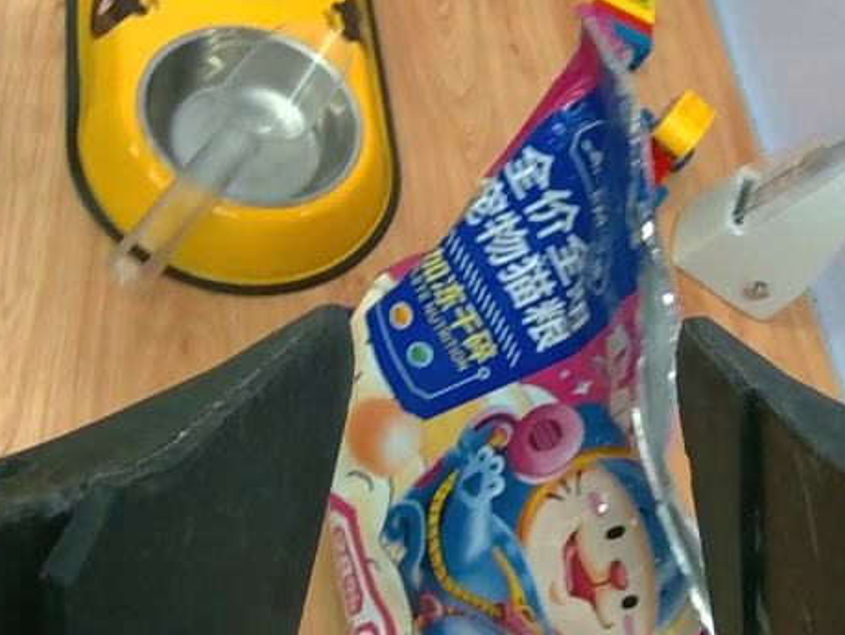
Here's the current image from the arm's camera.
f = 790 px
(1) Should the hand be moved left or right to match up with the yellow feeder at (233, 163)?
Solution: left
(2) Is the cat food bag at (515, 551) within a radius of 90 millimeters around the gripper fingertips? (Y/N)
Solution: N
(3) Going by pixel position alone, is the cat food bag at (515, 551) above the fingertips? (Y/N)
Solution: N
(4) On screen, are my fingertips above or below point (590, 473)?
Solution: above
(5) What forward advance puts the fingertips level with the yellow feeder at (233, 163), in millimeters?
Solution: 246 millimeters
